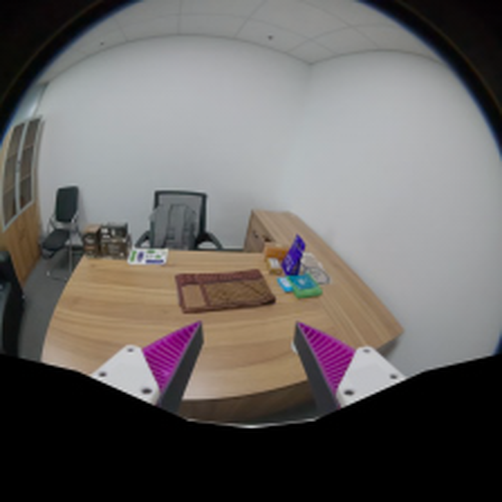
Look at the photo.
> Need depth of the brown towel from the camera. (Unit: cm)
The depth is 75 centimeters.
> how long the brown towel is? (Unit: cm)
It measures roughly 37 centimeters.
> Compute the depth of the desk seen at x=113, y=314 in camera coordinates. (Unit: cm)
It's 52 centimeters away.
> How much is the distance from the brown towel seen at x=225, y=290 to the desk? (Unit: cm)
It comes to 44 centimeters.
